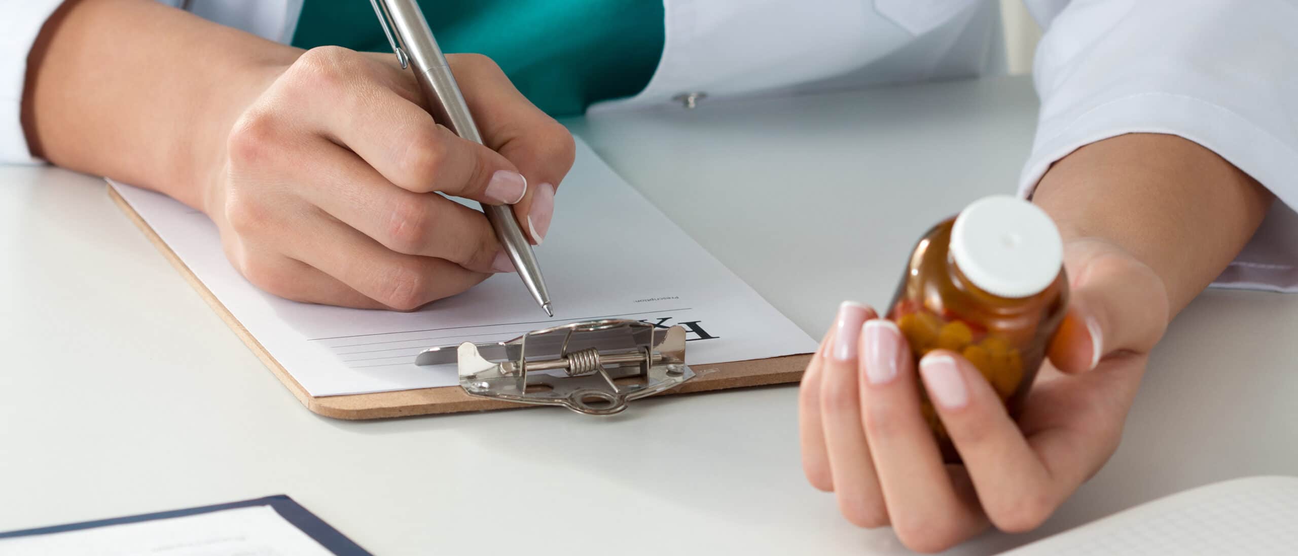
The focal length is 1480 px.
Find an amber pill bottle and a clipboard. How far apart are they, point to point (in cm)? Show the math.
Amber pill bottle: at (984, 297), depth ≈ 47.1 cm
Clipboard: at (449, 393), depth ≈ 63.3 cm
Gap across the image ≈ 19.6 cm
Depth gap = 63.3 − 47.1 = 16.2 cm
Total distance = √(gap across the image² + depth gap²) = √(19.6² + 16.2²) = 25.4 cm
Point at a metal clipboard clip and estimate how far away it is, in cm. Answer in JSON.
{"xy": [571, 366], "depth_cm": 64.1}
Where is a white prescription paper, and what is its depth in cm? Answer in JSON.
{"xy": [573, 264], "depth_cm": 78.1}
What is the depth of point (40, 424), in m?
0.614
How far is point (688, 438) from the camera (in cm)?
61.4
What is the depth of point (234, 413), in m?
0.624
